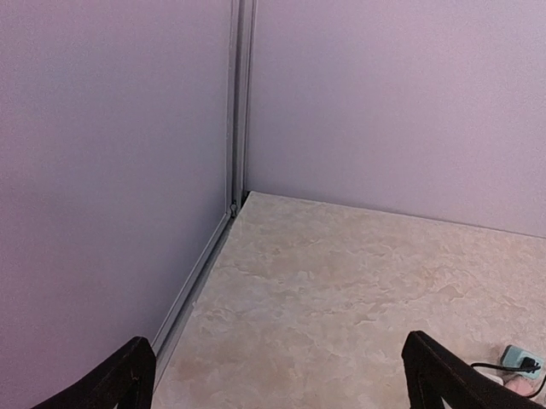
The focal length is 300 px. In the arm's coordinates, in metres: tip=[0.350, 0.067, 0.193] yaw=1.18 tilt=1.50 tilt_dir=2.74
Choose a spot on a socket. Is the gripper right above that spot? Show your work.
Socket: at (513, 357)
Going straight down, the gripper lands: below the picture
Error right in the picture ≈ 0.274 m
Error up in the picture ≈ 0.054 m
Picture right, in the arm's axes = (cos(yaw), sin(yaw)) = (cos(1.18), sin(1.18)) = (0.381, 0.925)
Picture up, in the arm's axes = (-sin(yaw), cos(yaw)) = (-0.925, 0.381)
Move = error right × picture right + error up × picture up = 0.274 × (0.381, 0.925) + 0.054 × (-0.925, 0.381) = (0.054, 0.274) m
Goal = tip + move = (0.350, 0.067) + (0.054, 0.274) = (0.404, 0.341) m
Length of the move = √(0.054² + 0.274²) = 0.279 m
Lined up (within 0.02 m)? 0.279 ≥ 0.02, so no
